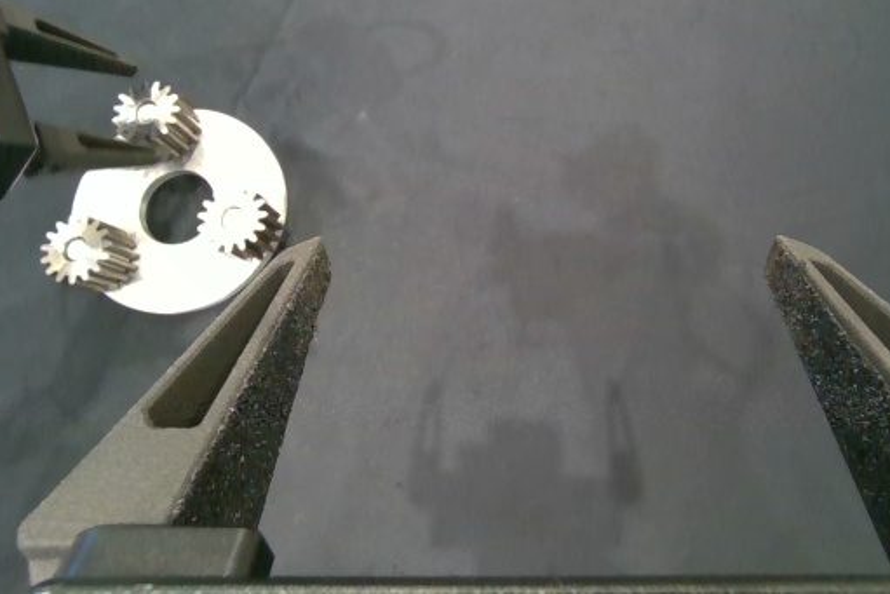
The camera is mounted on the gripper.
Do you know how wide the planetary gear at (241,222) is? In mm, please.
=> Around 46 mm
What's the camera depth reading for the planetary gear at (241,222)? In mm, please.
=> Around 328 mm
What distance is the white disc from the camera at? In mm, please.
=> Around 352 mm
